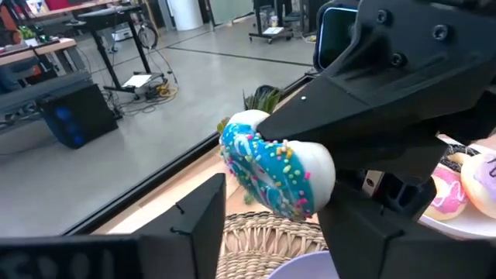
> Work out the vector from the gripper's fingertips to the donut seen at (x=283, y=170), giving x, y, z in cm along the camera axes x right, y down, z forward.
(0.1, -1.0, -2.7)
